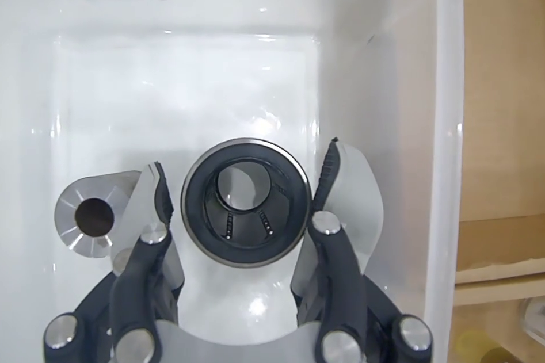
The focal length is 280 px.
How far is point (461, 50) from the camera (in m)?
0.081
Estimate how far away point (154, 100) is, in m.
0.175
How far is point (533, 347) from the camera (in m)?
0.187
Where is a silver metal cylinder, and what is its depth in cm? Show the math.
Location: (91, 216)
Edges: (73, 250), (103, 175)
Size in the image = √((103 − 73)² + (250 − 175)²) = 81 px
True size ≈ 3.8 cm
Distance from the camera = focal length × true size ÷ size in the image = 280 × 3.8 ÷ 81 = 13.1 cm
